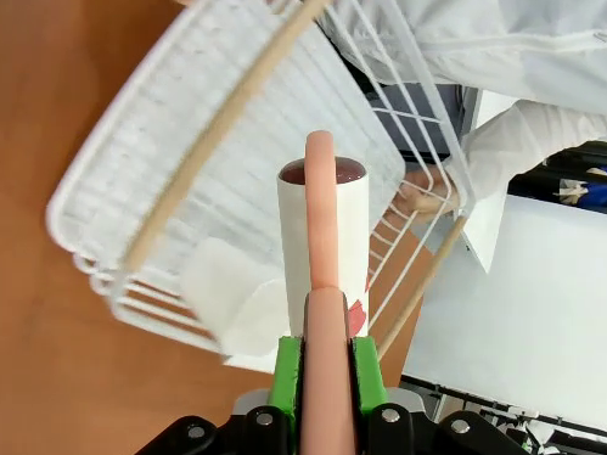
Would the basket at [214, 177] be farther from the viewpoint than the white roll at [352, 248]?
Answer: yes
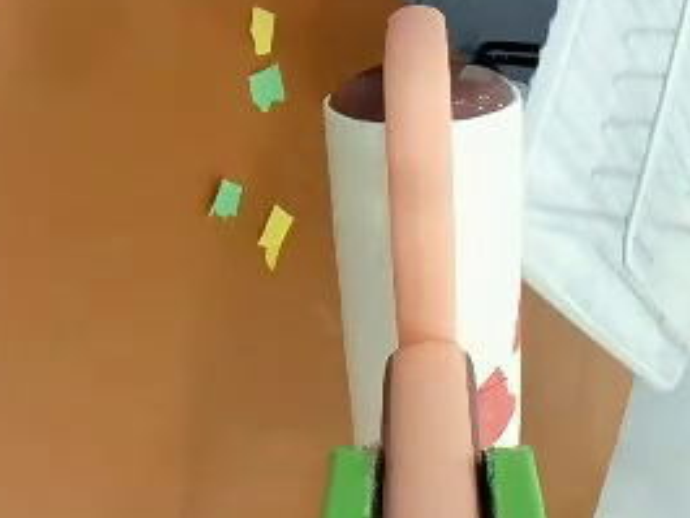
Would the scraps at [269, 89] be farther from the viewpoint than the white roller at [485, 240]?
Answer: yes
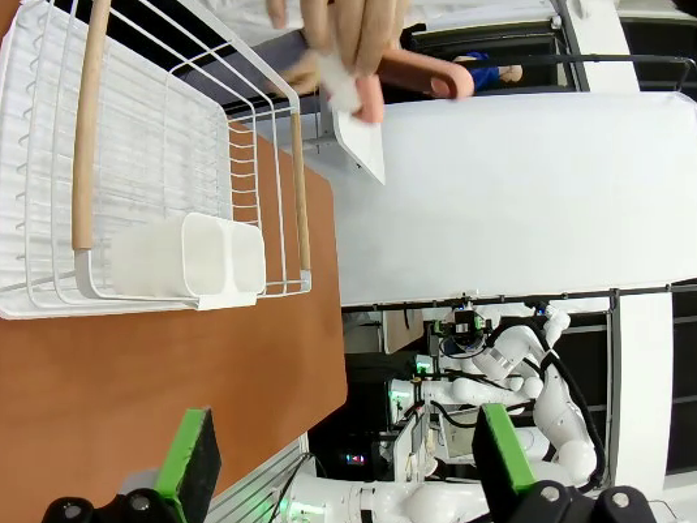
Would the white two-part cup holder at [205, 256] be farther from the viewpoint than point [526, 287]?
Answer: no
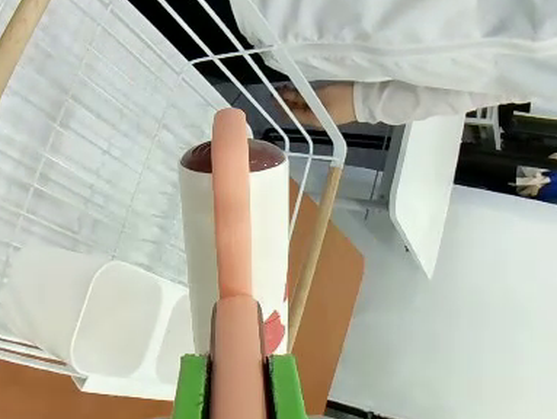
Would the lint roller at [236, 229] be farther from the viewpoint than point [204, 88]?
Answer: no
